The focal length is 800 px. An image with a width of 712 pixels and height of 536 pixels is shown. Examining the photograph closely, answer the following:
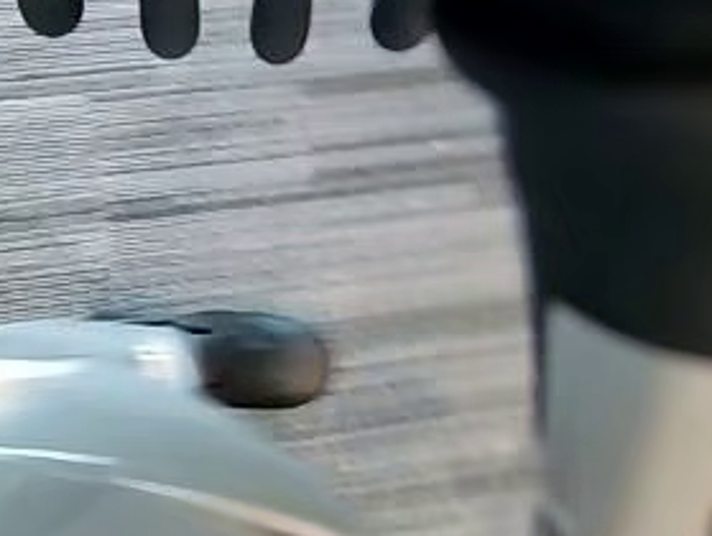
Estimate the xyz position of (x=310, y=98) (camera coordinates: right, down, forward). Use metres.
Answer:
(-0.035, -0.130, 0.598)

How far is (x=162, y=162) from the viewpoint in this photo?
1.895ft

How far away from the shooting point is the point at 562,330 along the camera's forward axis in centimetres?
7.5

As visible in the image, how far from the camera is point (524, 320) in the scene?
2.117 ft

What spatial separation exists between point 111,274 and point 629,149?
54.7 centimetres

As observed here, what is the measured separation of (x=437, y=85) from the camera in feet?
2.051

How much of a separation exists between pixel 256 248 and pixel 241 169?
60 millimetres

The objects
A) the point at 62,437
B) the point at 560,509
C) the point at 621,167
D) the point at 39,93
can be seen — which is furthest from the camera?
the point at 39,93

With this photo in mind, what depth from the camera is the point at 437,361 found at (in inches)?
24.70

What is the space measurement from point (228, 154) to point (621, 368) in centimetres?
53.5

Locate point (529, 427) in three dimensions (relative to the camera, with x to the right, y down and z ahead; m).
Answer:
(0.131, 0.120, 0.646)

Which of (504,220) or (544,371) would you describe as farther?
(504,220)

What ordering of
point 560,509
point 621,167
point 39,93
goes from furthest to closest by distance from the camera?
point 39,93 > point 560,509 > point 621,167

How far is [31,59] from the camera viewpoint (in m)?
0.560

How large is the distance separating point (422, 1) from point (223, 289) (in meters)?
0.460

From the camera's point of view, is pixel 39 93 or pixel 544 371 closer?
pixel 544 371

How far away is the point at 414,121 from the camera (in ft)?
2.033

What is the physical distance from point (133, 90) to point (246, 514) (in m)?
0.444

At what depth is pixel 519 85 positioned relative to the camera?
0.204ft

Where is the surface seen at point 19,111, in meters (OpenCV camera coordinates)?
(-0.246, -0.114, 0.557)

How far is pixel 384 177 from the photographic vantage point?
61.3cm

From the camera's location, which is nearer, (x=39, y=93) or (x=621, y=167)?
(x=621, y=167)
